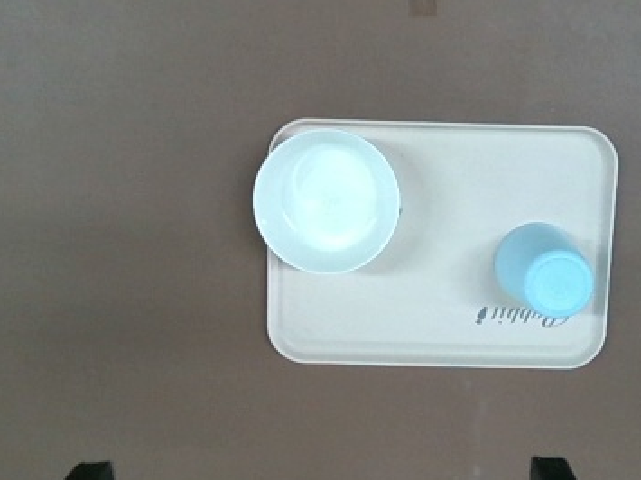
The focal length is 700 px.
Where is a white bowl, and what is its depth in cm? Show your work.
Location: (325, 195)
Edge pixels: (253, 202), (399, 202)
Size in the image = 399 - 253 = 146 px
Actual size ≈ 12.0 cm
Distance = focal length * actual size / size in the image = 700 * 12.0 / 146 = 57.5 cm
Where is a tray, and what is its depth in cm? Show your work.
Location: (427, 304)
Edge pixels: (438, 364), (445, 123)
Size in the image = sqrt((445 - 438)^2 + (364 - 123)^2) = 241 px
Actual size ≈ 21.9 cm
Distance = focal length * actual size / size in the image = 700 * 21.9 / 241 = 63.6 cm
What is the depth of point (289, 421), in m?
0.65
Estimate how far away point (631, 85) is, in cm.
61.1
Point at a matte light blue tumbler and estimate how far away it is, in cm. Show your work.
Location: (538, 267)
Edge pixels: (517, 299), (572, 244)
Size in the image = sqrt((572 - 517)^2 + (299 - 244)^2) = 78 px
Actual size ≈ 6.1 cm
Distance = focal length * actual size / size in the image = 700 * 6.1 / 78 = 54.7 cm
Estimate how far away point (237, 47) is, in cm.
60.5
